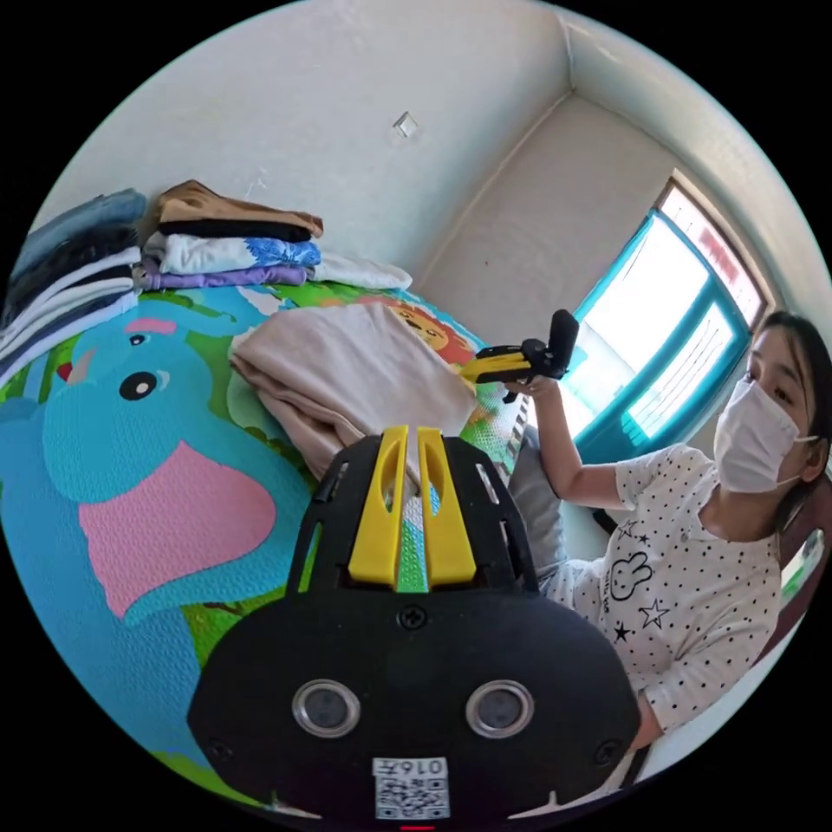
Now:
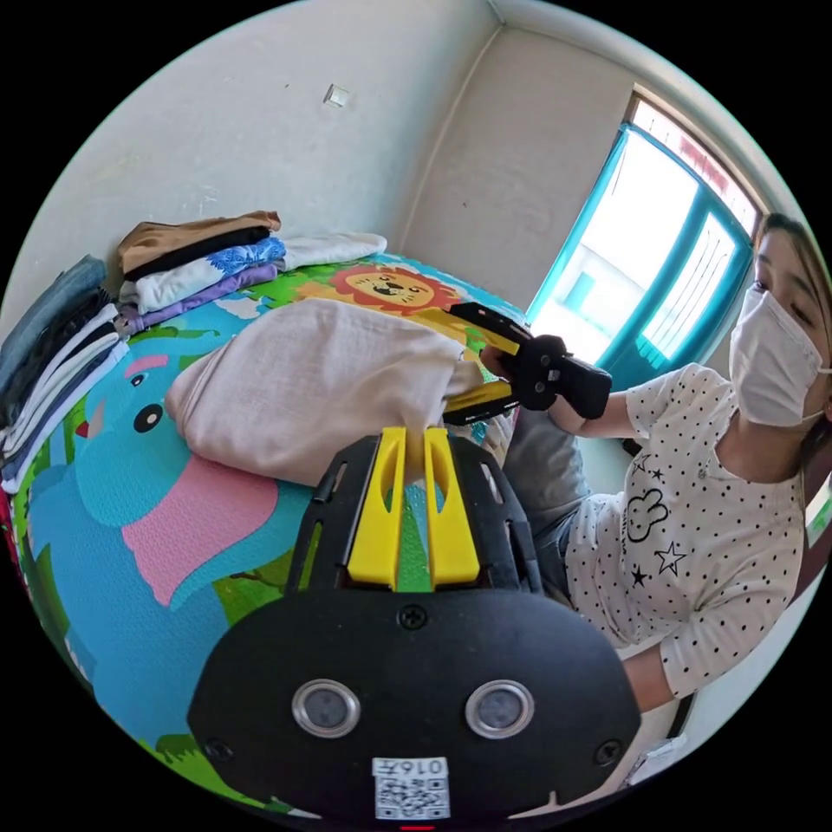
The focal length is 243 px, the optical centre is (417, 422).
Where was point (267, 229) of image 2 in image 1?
[309, 233]
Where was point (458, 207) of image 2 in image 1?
[478, 264]
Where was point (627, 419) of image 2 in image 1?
[615, 489]
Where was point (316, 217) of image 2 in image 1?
[350, 238]
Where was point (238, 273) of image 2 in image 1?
[269, 267]
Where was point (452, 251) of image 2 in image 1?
[464, 304]
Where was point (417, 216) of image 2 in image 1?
[439, 263]
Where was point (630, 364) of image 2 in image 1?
[611, 439]
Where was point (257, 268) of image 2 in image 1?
[288, 268]
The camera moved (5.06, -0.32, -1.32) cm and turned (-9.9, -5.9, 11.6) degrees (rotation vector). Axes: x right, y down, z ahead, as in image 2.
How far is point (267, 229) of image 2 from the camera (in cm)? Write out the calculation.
In image 1: (309, 233)
Lens distortion: too large to triangulate
Depth: about 39.4 cm
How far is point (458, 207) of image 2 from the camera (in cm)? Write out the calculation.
In image 1: (478, 264)
Lens distortion: too large to triangulate
Depth: about 134.4 cm
